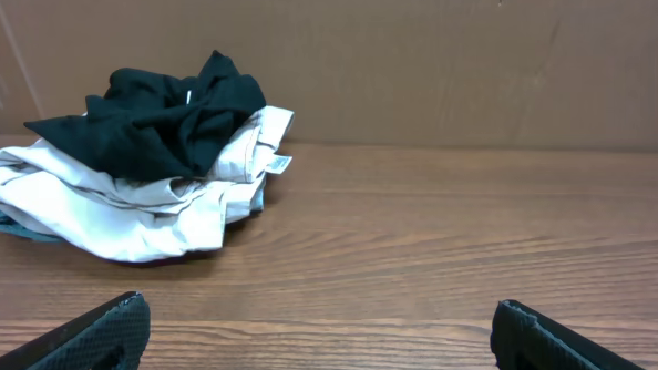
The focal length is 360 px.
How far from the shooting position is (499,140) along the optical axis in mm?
642

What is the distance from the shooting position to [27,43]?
20.85 inches

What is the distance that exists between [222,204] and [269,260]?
0.074 m

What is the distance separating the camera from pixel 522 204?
486 millimetres

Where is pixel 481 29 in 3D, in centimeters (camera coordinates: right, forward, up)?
(22.5, 53.2, 23.0)

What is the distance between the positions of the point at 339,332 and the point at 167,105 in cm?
32.7

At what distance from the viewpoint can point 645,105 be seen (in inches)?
24.45

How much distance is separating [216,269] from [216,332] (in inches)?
2.93

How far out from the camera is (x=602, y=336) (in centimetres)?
30.4

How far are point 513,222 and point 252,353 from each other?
347 mm

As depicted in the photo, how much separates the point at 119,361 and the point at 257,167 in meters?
0.339

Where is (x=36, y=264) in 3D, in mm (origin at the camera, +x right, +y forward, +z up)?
(-284, 341, -77)

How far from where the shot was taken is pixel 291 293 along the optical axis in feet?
1.076

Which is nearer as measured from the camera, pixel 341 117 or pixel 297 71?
pixel 297 71

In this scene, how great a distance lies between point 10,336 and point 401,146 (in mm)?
552

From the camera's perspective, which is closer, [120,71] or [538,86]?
[120,71]

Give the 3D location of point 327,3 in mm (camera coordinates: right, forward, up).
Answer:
(-3, 506, 255)

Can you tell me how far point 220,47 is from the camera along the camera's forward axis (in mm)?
535

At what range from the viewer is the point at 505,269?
371mm

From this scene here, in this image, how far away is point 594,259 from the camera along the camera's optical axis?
0.391 meters

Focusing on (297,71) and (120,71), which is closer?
(120,71)

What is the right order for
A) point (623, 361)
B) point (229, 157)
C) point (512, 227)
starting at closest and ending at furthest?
point (623, 361)
point (229, 157)
point (512, 227)

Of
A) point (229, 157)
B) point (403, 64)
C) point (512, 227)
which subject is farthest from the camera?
point (403, 64)
